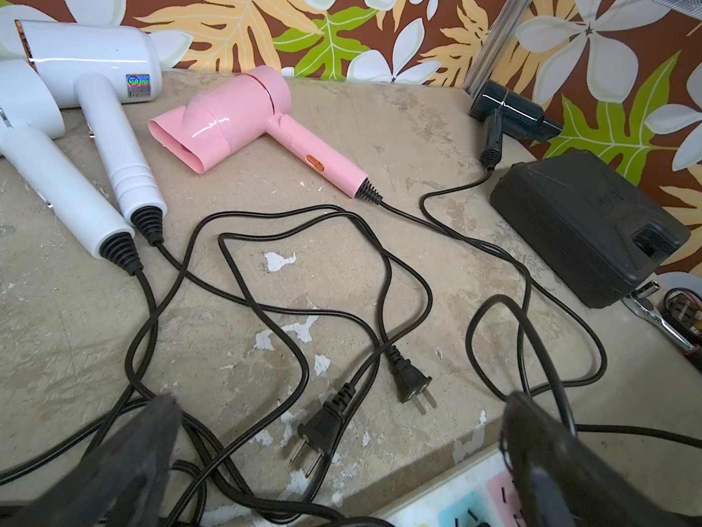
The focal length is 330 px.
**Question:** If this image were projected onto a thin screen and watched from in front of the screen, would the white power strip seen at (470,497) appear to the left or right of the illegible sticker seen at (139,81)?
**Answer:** Right.

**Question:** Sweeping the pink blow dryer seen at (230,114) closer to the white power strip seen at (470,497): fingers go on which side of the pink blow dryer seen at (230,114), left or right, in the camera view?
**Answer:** Left.

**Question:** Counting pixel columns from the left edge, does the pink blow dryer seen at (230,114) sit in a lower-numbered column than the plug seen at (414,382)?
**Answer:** Yes.

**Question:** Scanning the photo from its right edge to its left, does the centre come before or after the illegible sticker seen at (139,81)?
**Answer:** Before.

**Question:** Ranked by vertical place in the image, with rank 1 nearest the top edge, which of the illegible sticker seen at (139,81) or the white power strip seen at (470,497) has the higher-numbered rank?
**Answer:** The white power strip.

